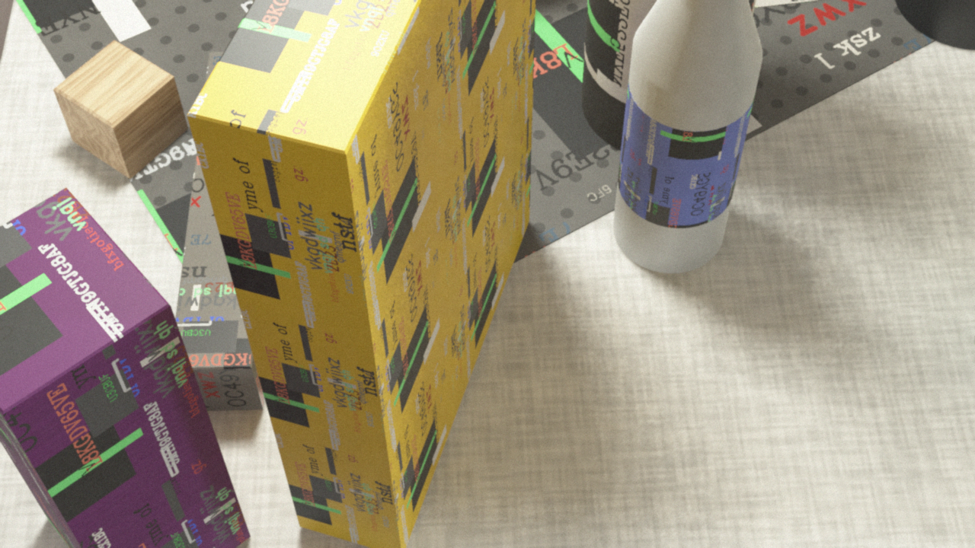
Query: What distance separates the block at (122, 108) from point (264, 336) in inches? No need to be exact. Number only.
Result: 11
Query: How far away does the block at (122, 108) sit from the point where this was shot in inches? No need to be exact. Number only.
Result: 30
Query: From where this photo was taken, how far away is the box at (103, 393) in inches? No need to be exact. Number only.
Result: 20
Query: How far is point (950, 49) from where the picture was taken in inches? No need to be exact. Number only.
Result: 33
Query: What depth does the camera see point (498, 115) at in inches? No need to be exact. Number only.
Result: 24
